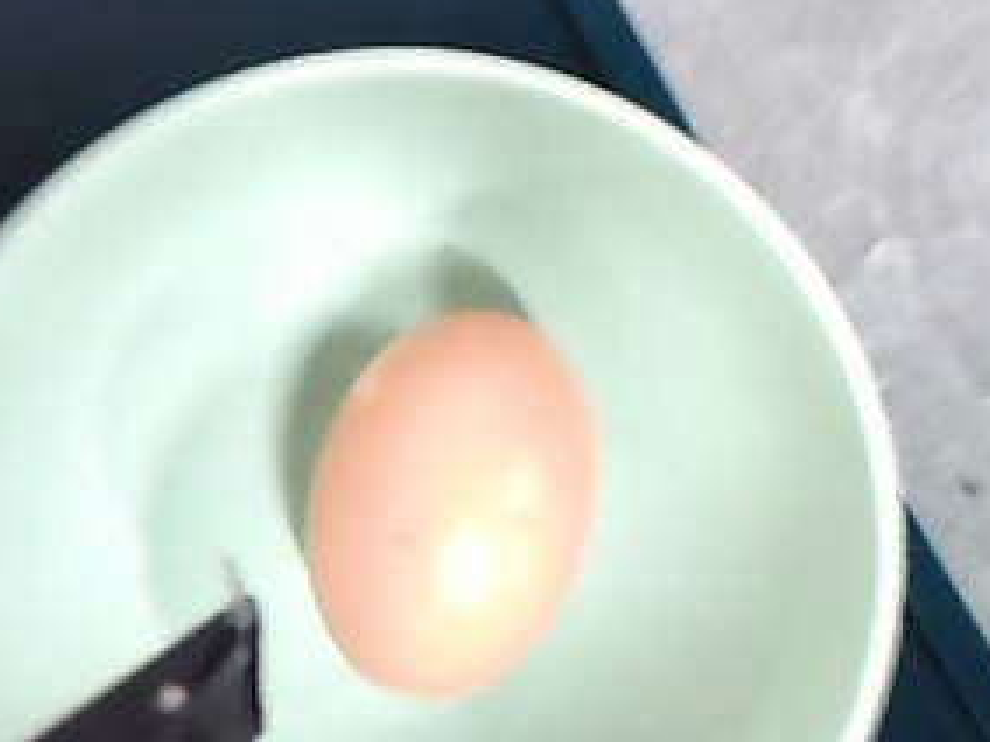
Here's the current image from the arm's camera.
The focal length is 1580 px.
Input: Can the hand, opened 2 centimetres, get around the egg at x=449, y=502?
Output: no
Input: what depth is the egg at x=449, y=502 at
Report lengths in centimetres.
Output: 25.5 centimetres
